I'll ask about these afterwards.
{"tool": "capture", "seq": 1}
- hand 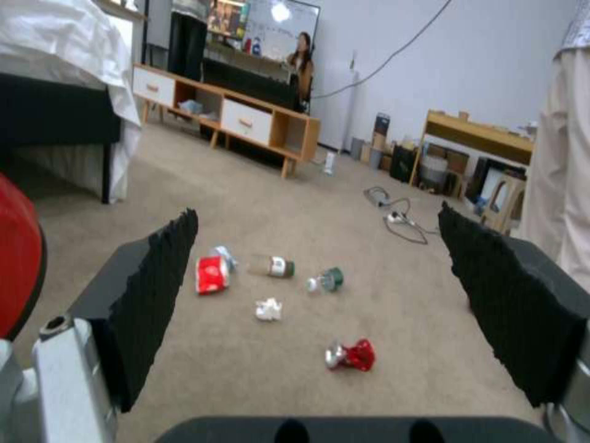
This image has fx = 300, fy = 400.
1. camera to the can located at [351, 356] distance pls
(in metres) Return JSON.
{"result_m": 0.75}
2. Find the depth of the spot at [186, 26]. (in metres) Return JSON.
{"result_m": 3.11}
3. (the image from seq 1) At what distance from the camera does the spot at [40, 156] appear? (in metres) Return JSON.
{"result_m": 1.26}
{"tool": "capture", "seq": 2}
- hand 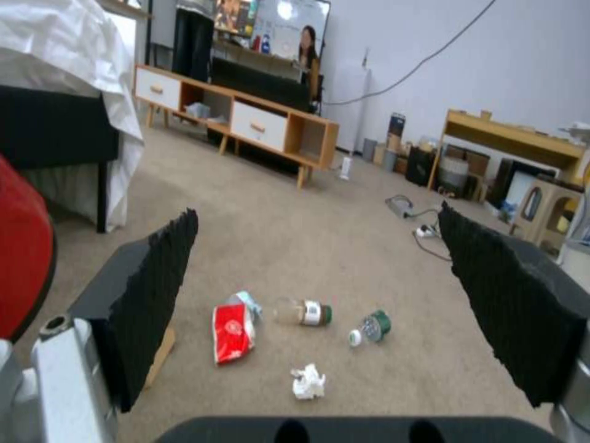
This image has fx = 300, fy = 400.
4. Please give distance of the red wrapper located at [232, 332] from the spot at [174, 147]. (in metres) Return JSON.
{"result_m": 1.74}
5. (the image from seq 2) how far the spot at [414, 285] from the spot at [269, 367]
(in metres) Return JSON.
{"result_m": 0.81}
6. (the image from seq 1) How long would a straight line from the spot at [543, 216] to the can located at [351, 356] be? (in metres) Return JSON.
{"result_m": 0.88}
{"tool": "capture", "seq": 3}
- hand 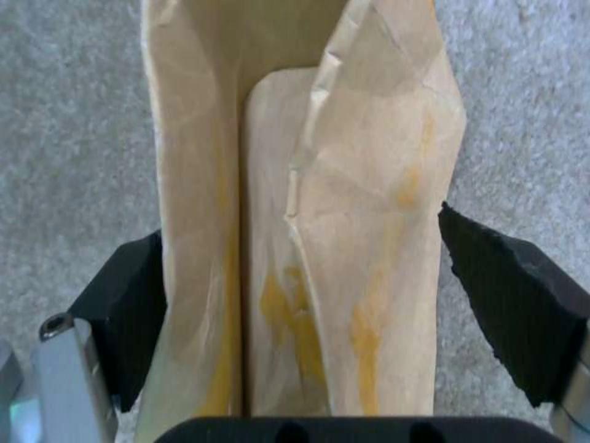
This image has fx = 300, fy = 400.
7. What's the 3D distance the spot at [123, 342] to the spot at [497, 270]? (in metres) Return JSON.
{"result_m": 0.11}
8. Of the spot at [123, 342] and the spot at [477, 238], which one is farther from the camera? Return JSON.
{"result": "spot at [477, 238]"}
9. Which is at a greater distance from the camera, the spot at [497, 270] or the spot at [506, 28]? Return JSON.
{"result": "spot at [506, 28]"}
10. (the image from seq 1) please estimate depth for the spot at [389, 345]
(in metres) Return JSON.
{"result_m": 0.90}
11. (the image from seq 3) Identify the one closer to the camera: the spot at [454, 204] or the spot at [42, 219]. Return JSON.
{"result": "spot at [454, 204]"}
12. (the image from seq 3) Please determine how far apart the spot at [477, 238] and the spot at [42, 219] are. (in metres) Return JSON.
{"result_m": 0.22}
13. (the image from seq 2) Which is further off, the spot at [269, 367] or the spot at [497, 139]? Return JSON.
{"result": "spot at [497, 139]"}
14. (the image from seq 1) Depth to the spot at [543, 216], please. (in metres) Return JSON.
{"result_m": 1.08}
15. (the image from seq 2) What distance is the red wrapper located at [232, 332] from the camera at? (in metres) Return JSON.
{"result_m": 0.70}
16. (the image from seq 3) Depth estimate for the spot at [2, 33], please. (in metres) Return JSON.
{"result_m": 0.17}
